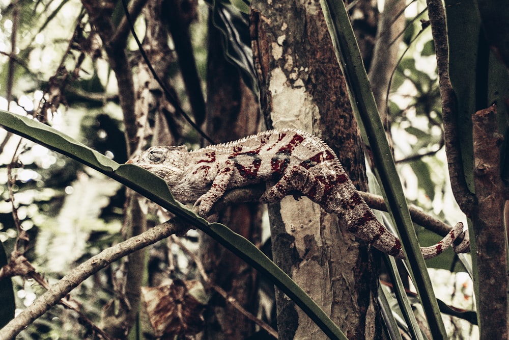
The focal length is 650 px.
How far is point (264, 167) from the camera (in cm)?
67.3
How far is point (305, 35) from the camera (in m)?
0.64
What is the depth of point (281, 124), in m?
0.64
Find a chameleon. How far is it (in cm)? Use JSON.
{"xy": [280, 179], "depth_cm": 65.5}
